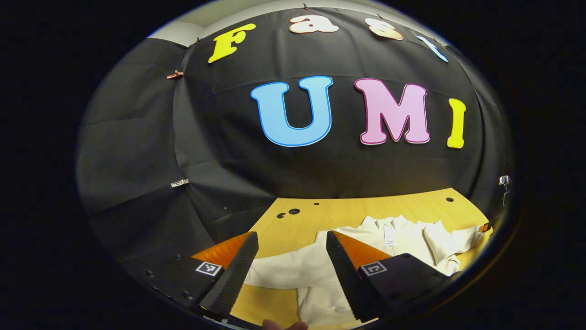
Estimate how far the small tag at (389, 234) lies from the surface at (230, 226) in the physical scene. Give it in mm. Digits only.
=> 763
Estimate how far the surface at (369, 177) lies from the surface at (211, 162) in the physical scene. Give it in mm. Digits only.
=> 751
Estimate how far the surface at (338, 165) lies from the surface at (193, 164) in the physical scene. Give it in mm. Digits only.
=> 677
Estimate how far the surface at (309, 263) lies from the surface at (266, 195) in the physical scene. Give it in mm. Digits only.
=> 492
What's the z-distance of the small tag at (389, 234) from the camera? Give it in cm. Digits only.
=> 36.7
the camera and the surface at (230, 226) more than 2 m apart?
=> No
